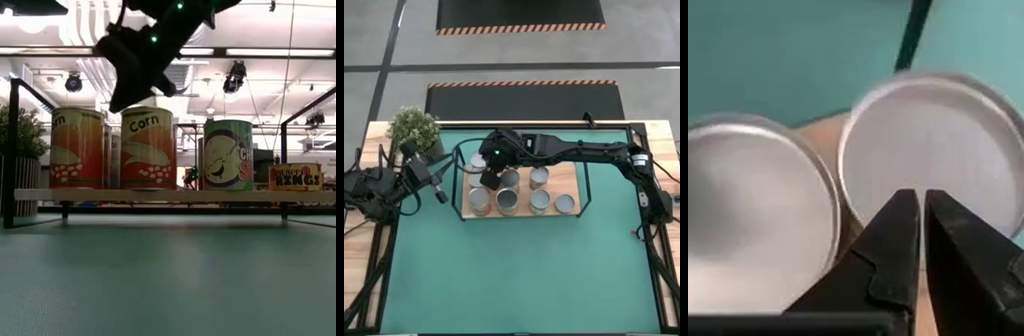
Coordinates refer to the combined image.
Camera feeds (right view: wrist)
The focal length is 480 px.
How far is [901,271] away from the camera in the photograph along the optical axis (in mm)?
70

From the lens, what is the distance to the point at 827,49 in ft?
1.07

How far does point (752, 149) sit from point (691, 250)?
3.2 centimetres

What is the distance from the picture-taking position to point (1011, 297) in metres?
0.06

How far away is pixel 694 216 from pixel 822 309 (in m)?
0.08

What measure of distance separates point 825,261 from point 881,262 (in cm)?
6.4

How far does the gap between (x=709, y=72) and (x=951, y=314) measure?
27.4 cm

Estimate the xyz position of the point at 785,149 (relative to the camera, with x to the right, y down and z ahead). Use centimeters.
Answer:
(-2.0, -0.6, 14.3)

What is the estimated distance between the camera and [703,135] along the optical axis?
13.9 cm

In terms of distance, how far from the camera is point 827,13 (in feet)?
1.11

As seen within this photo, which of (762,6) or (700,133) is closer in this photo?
(700,133)

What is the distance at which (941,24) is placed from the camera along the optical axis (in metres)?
0.34

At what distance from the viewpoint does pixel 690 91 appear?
0.31m

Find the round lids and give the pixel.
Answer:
(941, 152)

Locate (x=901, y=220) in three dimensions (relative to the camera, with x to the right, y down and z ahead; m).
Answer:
(0.008, 0.009, 0.088)

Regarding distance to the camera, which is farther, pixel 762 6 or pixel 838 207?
pixel 762 6

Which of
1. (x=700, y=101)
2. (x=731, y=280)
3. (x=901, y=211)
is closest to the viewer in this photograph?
(x=901, y=211)

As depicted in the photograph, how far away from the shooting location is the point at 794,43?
32.8 cm
